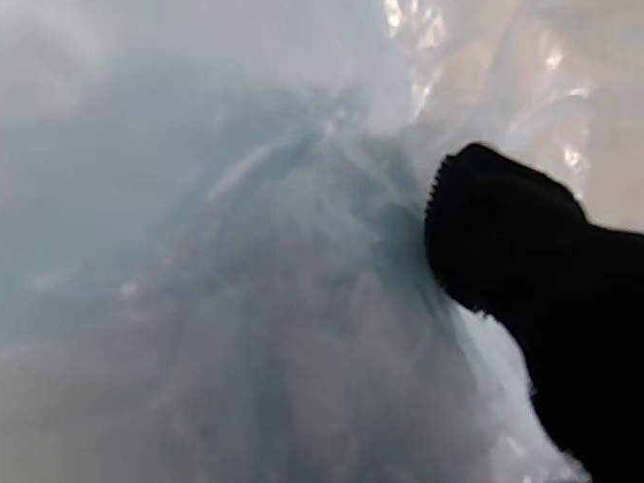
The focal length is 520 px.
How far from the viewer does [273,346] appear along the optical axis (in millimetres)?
101

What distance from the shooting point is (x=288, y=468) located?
0.303 feet

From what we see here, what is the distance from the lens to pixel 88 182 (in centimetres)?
10.3

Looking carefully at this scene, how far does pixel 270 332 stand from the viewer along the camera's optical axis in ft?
0.335

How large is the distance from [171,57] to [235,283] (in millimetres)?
46

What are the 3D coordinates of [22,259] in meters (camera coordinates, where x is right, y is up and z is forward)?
(-0.052, -0.003, 0.097)

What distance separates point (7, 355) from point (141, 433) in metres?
0.026

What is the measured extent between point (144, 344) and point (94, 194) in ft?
0.098

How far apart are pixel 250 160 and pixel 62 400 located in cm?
5.8

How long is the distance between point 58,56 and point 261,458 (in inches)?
3.16

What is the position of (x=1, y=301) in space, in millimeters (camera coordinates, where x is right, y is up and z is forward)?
(-54, -11, 94)

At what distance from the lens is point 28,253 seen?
9.8 centimetres

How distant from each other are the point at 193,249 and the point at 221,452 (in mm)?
39

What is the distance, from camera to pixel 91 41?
0.102m

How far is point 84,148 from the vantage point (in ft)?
0.338

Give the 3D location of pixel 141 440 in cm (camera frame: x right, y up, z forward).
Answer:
(-3.1, -3.4, 9.1)

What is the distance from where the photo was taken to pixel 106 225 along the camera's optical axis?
4.07 inches

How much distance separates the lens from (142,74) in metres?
0.107
